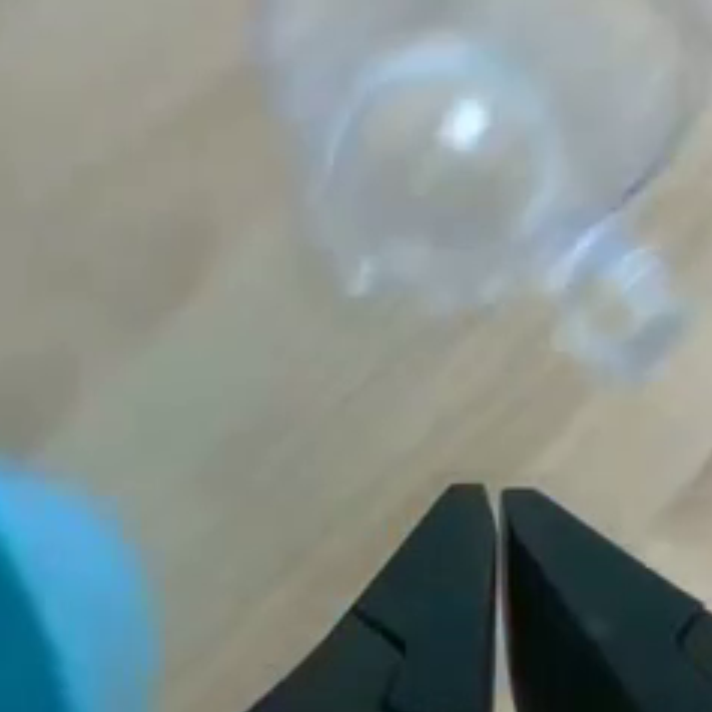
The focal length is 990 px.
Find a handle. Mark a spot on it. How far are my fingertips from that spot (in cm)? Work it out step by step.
Where the fingertips would meet: pixel (521, 529), depth ≈ 10.9 cm
Handle: pixel (620, 304), depth ≈ 23.7 cm
Ahead = object depth - fingertip depth = 23.7 - 10.9 = 12.8 cm
Right of the fingertips ≈ 3.6 cm
Down from the fingertips ≈ -3.2 cm
Total distance = √(ahead² + right² + down²) = √(12.8² + 3.6² + (-3.2)²) = 13.7 cm
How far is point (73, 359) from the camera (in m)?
0.224
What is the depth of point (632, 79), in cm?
24.3
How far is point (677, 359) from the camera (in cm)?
23.6
